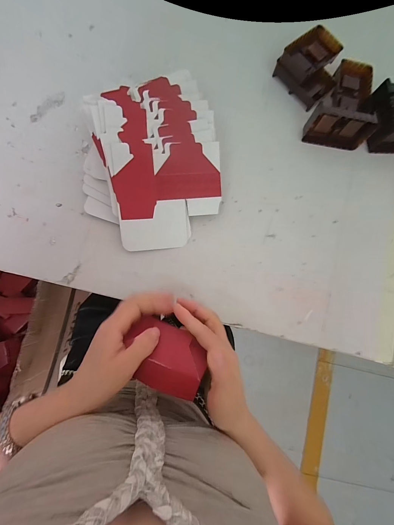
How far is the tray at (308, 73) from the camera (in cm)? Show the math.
Edge pixels: (339, 41), (288, 92)
True size ≈ 12.0 cm
Size in the image = √((339 − 288)² + (92 − 41)²) = 72 px
Focal length ≈ 250 px
Depth = focal length × true size ÷ size in the image = 250 × 12.0 ÷ 72 = 41.7 cm
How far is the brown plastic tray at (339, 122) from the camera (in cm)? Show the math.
Edge pixels: (307, 120), (369, 136)
True size ≈ 10.2 cm
Size in the image = √((369 − 307)² + (136 − 120)²) = 64 px
Depth = focal length × true size ÷ size in the image = 250 × 10.2 ÷ 64 = 39.8 cm
